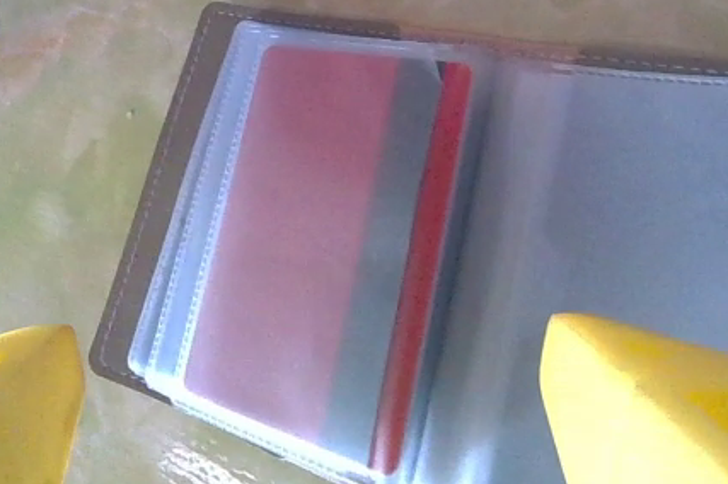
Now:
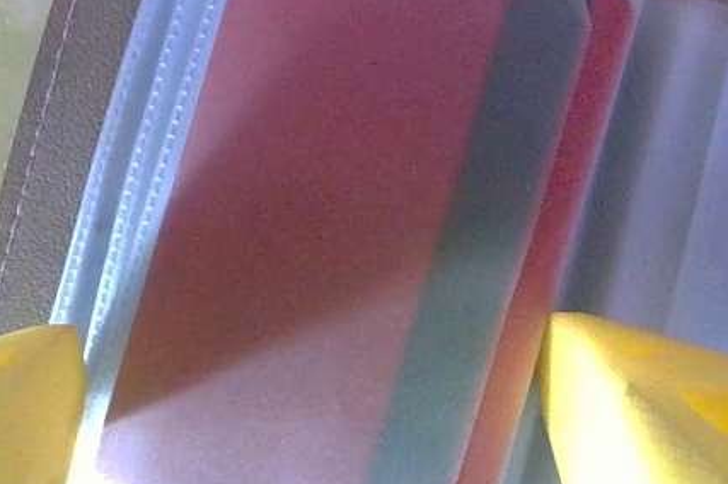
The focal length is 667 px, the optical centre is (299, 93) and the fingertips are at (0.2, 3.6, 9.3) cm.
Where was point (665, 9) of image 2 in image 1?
[507, 68]
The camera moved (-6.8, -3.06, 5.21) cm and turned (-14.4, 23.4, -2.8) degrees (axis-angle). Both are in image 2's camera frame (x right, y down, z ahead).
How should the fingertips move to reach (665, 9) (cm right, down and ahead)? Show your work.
Same point in image 1: (507, 68)
Lens distortion: small
With the camera's turn undone = (507, 68) rotated by (14.4, -23.4, 2.8) degrees = (234, -99)
Disparity in x = 234 - 665 = -431 px
Pixels from centre = 234 - 299 = -65 px
Depth = (focal length · move right - pixels from centre · move ahead) / disparity = (667 · (-6.8) - (-65) · 5.21) / (-431) = (-4535.6 - (-338.65)) / (-431) = -4196.95 / (-431) = 9.7 cm
Right of the camera = (x - centre x) · depth / focal length = (665 - 299) · 9.7 / 667 = 5.3 cm
Down from the camera = (y - centre y) · depth / focal length = (9 - 93) · 9.7 / 667 = -1.2 cm
From the fingertips = (right, down, depth) - fingertips = (5.3, -1.2, 9.7) - (0.2, 3.6, 9.3) = (5.1, -4.8, 0.4) cm
Between the fingers? no
